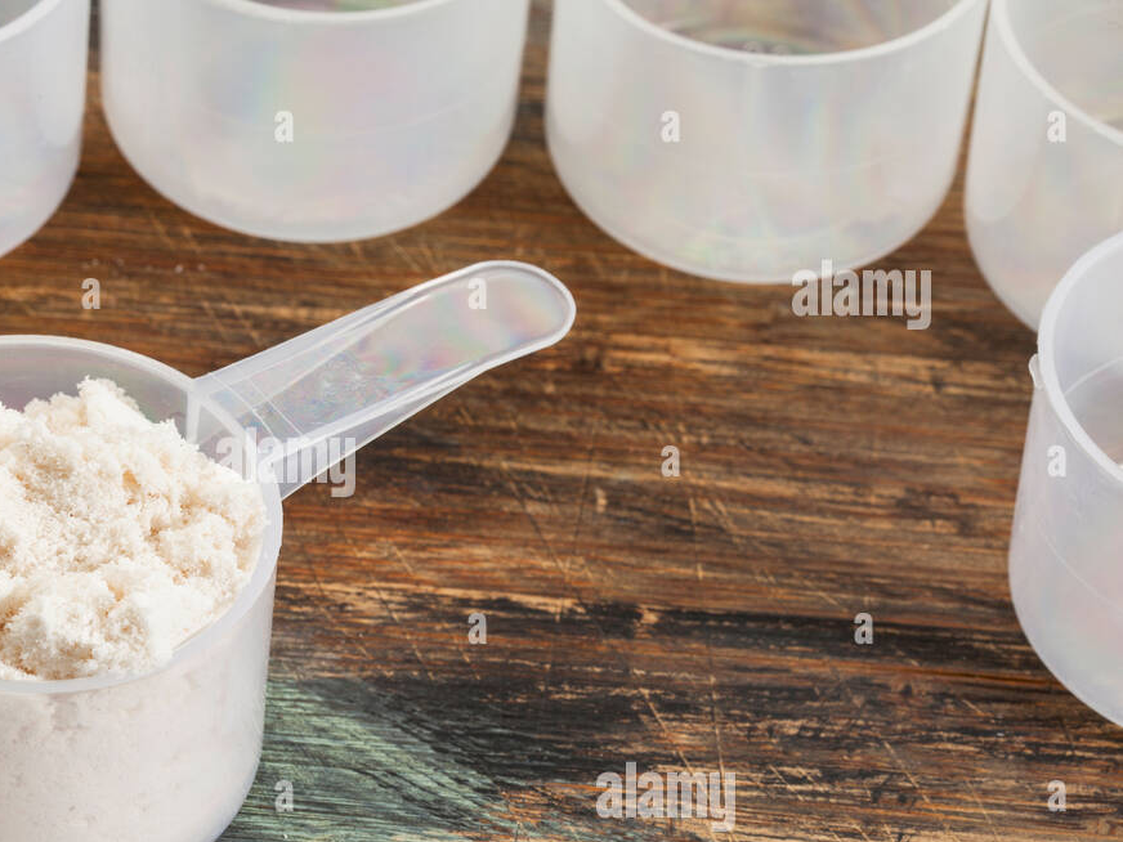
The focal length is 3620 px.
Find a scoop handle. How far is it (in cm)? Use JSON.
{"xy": [386, 363], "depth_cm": 47.7}
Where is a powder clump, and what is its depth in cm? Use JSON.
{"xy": [23, 527], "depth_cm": 43.1}
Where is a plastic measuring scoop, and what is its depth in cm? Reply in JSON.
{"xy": [129, 731], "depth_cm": 43.1}
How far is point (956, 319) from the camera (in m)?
0.533
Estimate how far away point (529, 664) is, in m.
0.486
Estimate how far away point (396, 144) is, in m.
0.531
